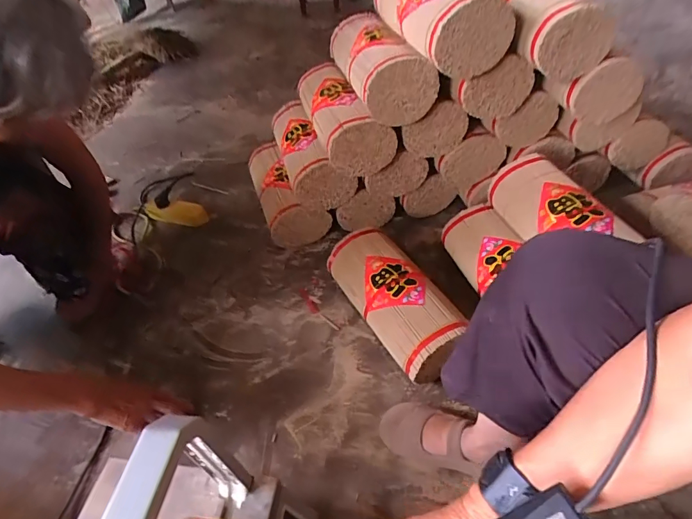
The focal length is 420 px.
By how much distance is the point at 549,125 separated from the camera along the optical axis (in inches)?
36.87

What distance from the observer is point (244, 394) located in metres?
0.759

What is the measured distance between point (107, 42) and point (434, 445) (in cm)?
268.5

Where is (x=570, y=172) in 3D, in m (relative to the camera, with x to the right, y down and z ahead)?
(0.539, -0.208, 1.015)

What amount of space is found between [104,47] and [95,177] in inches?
76.32

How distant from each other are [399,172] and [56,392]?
73.4cm

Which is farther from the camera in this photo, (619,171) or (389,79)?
(619,171)

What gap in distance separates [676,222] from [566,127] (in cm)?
30.7

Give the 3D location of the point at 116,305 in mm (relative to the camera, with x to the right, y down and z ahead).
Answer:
(-487, 98, 897)

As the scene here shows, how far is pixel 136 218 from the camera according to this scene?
1176 mm

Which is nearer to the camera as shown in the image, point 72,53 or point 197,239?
point 72,53

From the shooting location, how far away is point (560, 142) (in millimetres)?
972

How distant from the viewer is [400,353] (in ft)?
2.382

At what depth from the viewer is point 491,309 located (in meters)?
0.387

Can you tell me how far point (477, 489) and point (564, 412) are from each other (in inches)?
3.69

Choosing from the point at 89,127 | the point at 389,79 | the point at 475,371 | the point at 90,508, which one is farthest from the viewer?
the point at 89,127

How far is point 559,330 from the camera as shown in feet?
1.023

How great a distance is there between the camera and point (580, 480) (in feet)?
0.944

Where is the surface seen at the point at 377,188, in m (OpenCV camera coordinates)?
(0.071, -0.163, 0.963)

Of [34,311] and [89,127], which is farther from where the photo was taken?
[89,127]

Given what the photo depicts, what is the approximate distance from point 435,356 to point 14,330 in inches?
34.74

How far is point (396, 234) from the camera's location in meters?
1.099

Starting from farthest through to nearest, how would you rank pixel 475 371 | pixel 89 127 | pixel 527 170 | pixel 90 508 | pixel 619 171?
pixel 89 127, pixel 619 171, pixel 527 170, pixel 90 508, pixel 475 371
